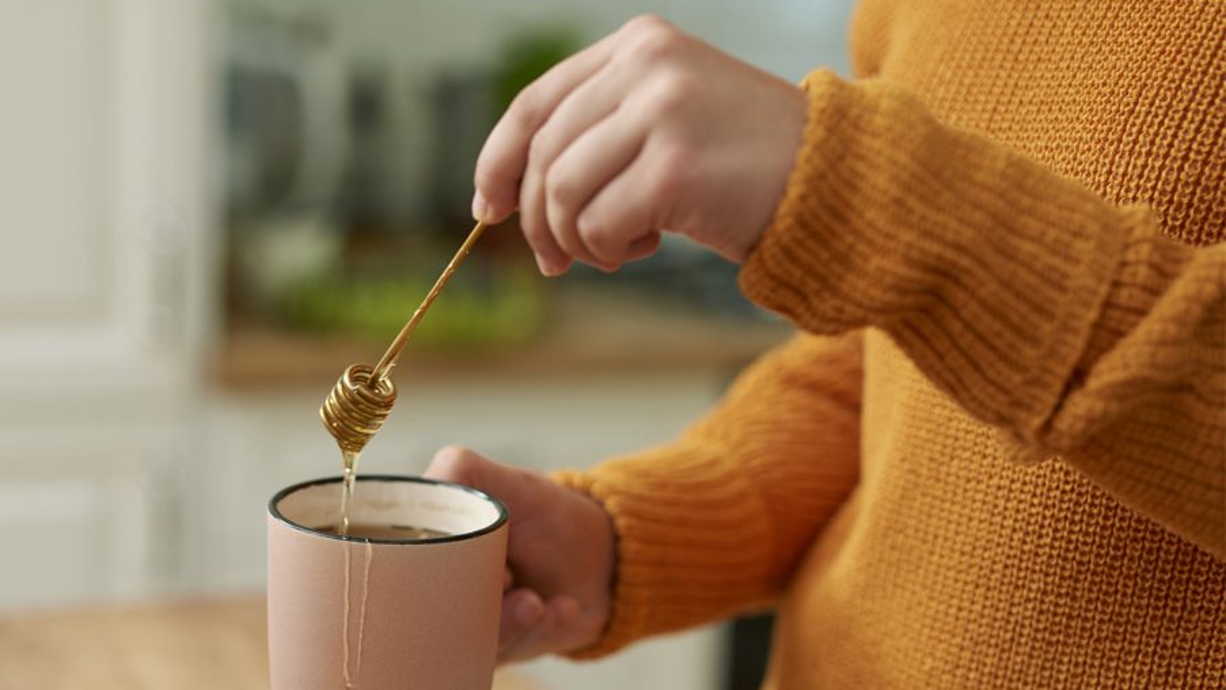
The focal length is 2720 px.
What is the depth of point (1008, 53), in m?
0.924
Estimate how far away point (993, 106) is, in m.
0.925
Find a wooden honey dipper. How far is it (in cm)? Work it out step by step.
Position in the image: (374, 383)
Opposite edges: (337, 443), (478, 223)
Span in pixels = sqrt((478 - 337)^2 + (443 - 223)^2) = 261 px
Actual span: about 8.4 cm
Distance from the camera = focal length * actual span / span in pixels = 2720 * 8.4 / 261 = 87.5 cm
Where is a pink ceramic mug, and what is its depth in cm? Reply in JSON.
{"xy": [383, 630], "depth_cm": 85.3}
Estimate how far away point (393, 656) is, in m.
0.856
